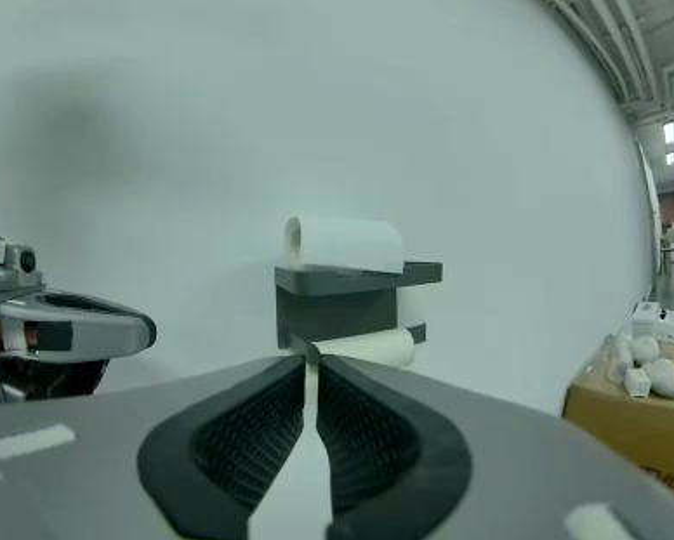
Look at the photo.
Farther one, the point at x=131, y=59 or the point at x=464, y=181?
The point at x=464, y=181
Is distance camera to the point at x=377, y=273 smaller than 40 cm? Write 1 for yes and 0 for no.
1
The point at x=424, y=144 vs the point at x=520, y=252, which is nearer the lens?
The point at x=424, y=144
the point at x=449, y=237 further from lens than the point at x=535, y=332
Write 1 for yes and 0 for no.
0
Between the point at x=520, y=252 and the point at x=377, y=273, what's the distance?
44.5 cm
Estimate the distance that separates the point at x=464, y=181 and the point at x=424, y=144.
10.4 cm
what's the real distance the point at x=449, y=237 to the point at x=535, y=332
37.5 cm
